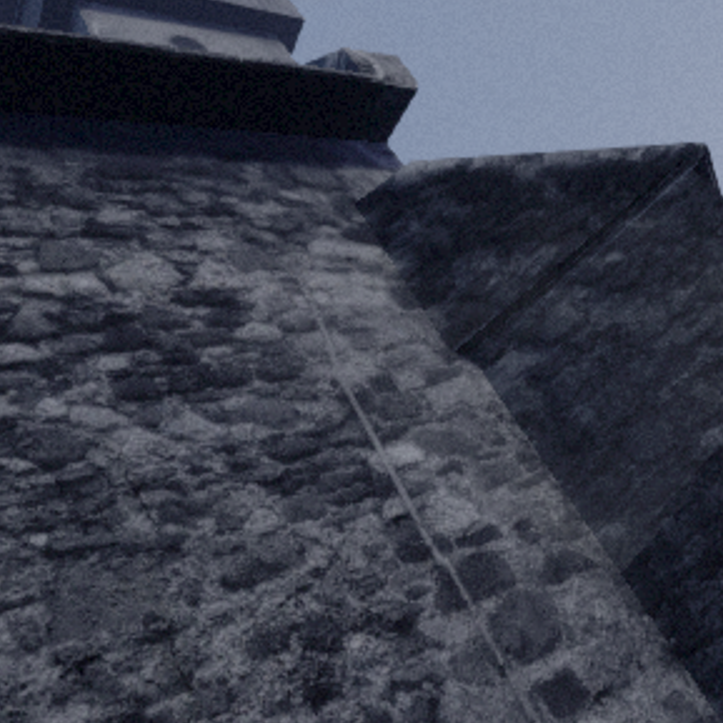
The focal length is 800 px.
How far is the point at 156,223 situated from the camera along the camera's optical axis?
425 cm

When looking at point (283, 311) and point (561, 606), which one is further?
point (283, 311)

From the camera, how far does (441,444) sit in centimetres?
385

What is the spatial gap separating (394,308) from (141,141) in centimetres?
182

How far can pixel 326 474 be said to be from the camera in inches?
138

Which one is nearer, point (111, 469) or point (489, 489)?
point (111, 469)

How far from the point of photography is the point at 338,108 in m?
5.36

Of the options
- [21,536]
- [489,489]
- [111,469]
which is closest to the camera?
[21,536]

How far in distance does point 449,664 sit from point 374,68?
381 centimetres

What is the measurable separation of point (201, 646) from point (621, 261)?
8.45 ft

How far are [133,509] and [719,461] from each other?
7.88ft

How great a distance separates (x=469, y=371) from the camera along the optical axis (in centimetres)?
429

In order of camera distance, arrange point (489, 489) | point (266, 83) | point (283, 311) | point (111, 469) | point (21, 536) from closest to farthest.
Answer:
point (21, 536)
point (111, 469)
point (489, 489)
point (283, 311)
point (266, 83)

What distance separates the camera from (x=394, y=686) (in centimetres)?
298

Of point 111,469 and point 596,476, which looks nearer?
point 111,469

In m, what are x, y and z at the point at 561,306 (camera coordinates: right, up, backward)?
(1.06, 0.30, -4.15)

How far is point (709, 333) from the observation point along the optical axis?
3.68 metres

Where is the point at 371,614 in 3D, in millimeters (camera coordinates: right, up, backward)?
(58, -868, -3138)

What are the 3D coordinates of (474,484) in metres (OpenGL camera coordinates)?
(0.52, -0.52, -3.74)

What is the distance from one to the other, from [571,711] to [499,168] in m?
2.74

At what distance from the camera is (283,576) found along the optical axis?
3125mm

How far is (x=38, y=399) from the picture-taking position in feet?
10.8

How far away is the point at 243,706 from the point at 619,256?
262cm
